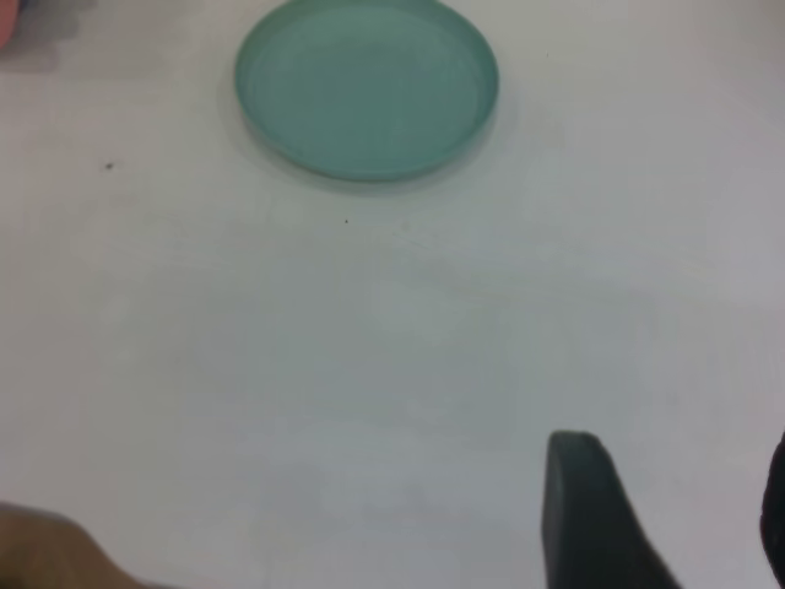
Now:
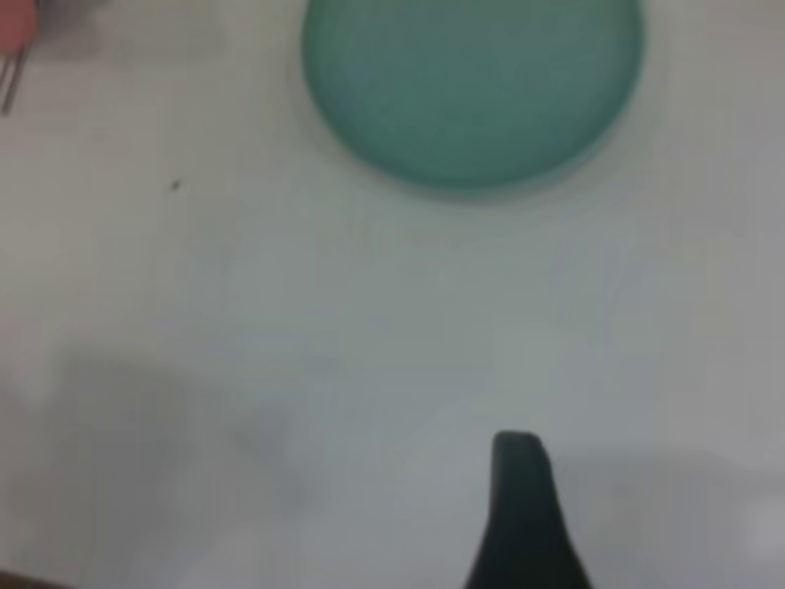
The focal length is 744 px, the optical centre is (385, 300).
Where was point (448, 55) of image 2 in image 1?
[345, 99]
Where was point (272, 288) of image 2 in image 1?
[185, 246]
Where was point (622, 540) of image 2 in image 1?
[472, 439]
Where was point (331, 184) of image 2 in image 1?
[244, 176]
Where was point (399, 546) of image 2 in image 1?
[281, 446]
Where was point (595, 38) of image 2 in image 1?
[455, 98]
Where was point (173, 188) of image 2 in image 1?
[105, 169]
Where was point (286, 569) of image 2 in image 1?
[173, 467]
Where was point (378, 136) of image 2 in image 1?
[286, 145]
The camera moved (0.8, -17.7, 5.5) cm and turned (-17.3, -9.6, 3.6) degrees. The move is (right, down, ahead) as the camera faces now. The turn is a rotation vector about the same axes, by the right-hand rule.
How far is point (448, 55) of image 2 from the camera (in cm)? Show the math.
In image 1: (345, 99)
Lens distortion: small
With the camera's turn undone = (345, 99) rotated by (17.3, 9.6, -3.6) degrees = (452, -175)
Parallax in y = -175 - 55 = -230 px
Pixels from centre = -175 - 300 = -475 px
Depth = (focal length * move down - pixels from centre * move ahead) / parallax = (744 * (-17.7) - (-475) * 5.5) / (-230) = (-13168.8 - (-2612.5)) / (-230) = -10556.3 / (-230) = 45.9 cm
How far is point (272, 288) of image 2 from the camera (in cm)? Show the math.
In image 1: (185, 246)
Lens distortion: small
With the camera's turn undone = (185, 246) rotated by (17.3, 9.6, -3.6) degrees = (296, 23)
Parallax in y = 23 - 288 = -265 px
Pixels from centre = 23 - 300 = -277 px
Depth = (focal length * move down - pixels from centre * move ahead) / parallax = (744 * (-17.7) - (-277) * 5.5) / (-265) = (-13168.8 - (-1523.5)) / (-265) = -11645.3 / (-265) = 43.9 cm
